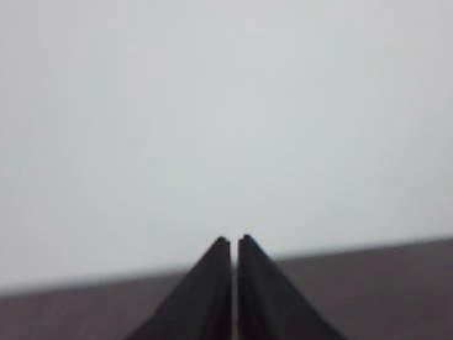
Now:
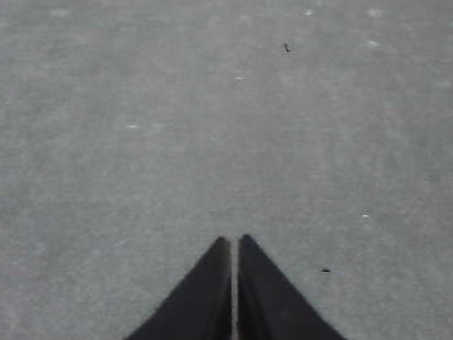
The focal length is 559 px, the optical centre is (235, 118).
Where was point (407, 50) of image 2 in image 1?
out of view
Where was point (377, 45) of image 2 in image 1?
out of view
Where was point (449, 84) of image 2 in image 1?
out of view
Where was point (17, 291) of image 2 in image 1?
out of view
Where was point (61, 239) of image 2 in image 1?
out of view
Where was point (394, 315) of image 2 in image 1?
out of view
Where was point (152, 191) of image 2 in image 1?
out of view
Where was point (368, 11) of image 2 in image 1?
out of view
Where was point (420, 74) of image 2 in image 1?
out of view
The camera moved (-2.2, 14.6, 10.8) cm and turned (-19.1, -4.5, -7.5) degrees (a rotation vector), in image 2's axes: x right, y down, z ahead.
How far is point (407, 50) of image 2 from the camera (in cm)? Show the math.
In image 1: out of view, so can't triangulate
Depth ≈ 47.2 cm
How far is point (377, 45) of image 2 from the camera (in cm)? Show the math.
In image 1: out of view, so can't triangulate
Depth ≈ 47.8 cm
